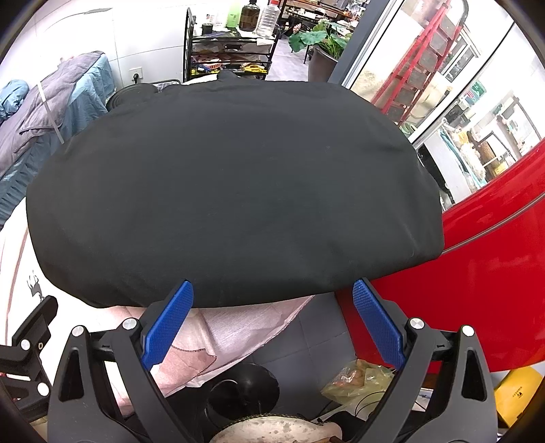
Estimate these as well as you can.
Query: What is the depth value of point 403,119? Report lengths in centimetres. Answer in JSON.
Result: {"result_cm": 202.4}
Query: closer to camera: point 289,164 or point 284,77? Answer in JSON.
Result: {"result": "point 289,164"}
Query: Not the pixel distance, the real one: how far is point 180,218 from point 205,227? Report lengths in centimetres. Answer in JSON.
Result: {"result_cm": 2.7}
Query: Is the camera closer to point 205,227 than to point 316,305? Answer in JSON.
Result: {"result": true}
